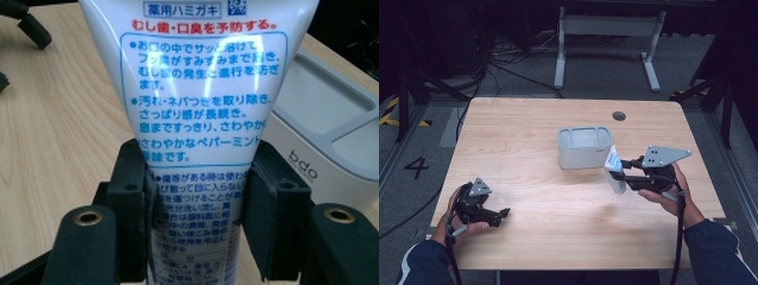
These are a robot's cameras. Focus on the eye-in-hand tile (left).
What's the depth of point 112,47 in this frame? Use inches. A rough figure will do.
3 in
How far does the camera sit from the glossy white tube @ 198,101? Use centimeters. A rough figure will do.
8 cm
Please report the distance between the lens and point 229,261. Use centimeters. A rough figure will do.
10 cm
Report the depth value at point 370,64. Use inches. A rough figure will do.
76 in
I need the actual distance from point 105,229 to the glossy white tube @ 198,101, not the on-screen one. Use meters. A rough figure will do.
0.04 m
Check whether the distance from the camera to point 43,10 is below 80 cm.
yes
